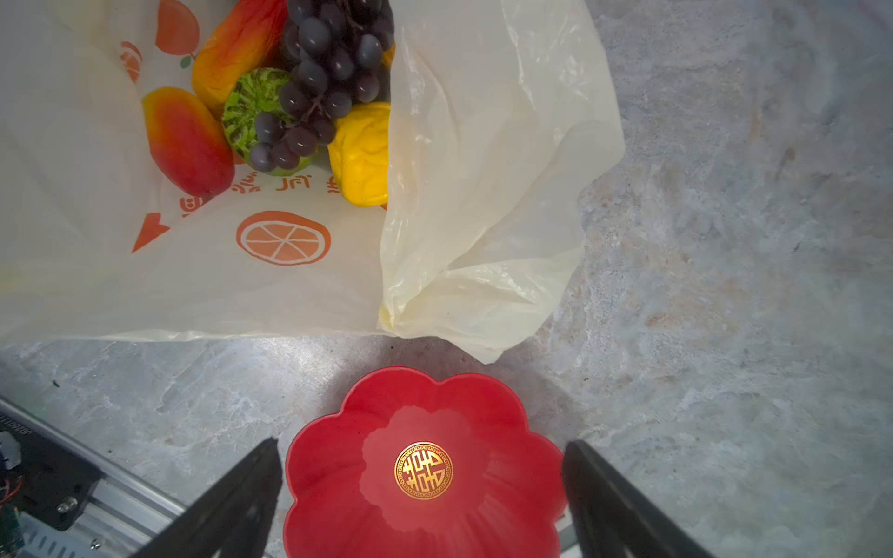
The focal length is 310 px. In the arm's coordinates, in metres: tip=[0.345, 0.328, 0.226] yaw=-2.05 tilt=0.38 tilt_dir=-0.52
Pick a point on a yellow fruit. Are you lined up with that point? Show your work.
Yellow fruit: at (358, 149)
Going straight down, the gripper lands at: (416, 314)
Offset right in the picture ≈ -0.039 m
Offset up in the picture ≈ 0.124 m
Picture right, in the arm's axes = (cos(yaw), sin(yaw)) = (cos(-2.05), sin(-2.05)) = (-0.461, -0.887)
Picture up, in the arm's axes = (-sin(yaw), cos(yaw)) = (0.887, -0.461)
Move = offset right × picture right + offset up × picture up = -0.039 × (-0.461, -0.887) + 0.124 × (0.887, -0.461) = (0.128, -0.023) m
New position = tip + move = (0.345, 0.328) + (0.128, -0.023) = (0.473, 0.305) m
Length of the move = √(0.128² + (-0.023)²) = 0.130 m
Lined up (within 0.02 m)? 0.130 ≥ 0.02, so no
